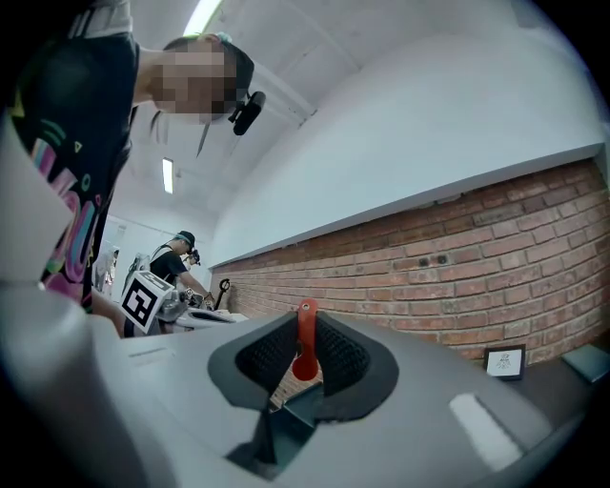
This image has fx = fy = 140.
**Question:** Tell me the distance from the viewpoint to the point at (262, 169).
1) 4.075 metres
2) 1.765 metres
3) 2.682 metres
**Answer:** 2

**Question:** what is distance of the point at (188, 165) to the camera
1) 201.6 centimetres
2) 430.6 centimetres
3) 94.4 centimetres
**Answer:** 1

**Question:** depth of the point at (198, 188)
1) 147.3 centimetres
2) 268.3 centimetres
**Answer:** 2

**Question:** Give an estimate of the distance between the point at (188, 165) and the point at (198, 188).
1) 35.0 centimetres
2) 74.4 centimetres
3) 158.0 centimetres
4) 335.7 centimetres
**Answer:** 2

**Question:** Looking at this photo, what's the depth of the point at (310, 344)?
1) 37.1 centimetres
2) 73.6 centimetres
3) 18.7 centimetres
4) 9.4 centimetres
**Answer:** 4

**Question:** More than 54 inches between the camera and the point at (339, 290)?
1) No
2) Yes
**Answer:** 1

